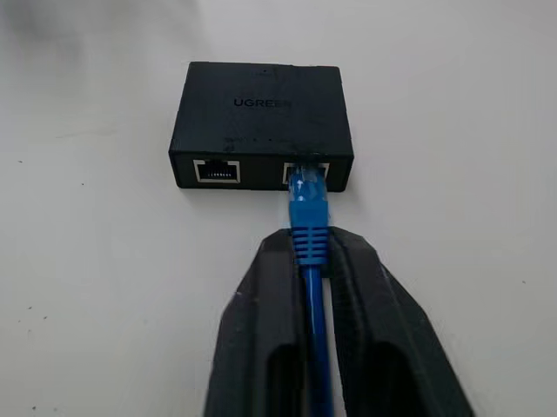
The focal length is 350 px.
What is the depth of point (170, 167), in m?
0.118
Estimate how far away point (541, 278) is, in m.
0.103
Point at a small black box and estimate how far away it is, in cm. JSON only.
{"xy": [260, 121], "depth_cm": 10.8}
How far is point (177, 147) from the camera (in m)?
0.101
